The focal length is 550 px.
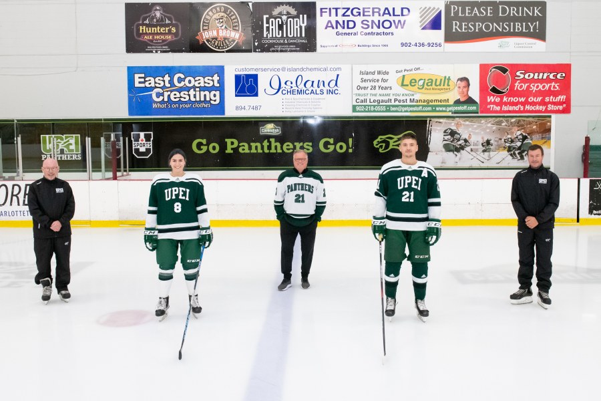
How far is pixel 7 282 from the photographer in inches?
242

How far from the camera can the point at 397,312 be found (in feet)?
16.0

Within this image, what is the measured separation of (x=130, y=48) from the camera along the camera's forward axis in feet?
41.7

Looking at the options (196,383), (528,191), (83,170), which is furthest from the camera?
(83,170)

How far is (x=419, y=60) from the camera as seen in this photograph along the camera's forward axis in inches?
497

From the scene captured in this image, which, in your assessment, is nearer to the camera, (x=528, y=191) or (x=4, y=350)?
(x=4, y=350)

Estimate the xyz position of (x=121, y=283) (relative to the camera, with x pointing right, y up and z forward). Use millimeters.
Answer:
(-1989, -918, 6094)

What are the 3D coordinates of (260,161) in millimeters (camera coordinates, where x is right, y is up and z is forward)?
(-933, 917, 12852)

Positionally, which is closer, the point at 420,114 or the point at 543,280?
the point at 543,280

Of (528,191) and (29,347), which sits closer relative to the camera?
(29,347)

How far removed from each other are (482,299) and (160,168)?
9250mm

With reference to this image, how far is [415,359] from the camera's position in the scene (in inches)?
147

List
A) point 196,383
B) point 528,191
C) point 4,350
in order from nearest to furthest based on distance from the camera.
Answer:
point 196,383
point 4,350
point 528,191

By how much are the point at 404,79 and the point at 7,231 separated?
887cm

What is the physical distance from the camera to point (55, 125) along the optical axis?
12.7m

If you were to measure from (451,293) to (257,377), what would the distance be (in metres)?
2.81

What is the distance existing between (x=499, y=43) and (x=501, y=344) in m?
10.3

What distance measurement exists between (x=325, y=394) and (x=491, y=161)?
416 inches

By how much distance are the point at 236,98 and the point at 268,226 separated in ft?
12.3

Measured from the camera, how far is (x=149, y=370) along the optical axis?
3553mm

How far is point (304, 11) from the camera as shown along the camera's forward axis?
494 inches

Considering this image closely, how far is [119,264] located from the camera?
7141 mm

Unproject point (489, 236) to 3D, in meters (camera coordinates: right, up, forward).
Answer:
(3.17, -0.60, 9.21)
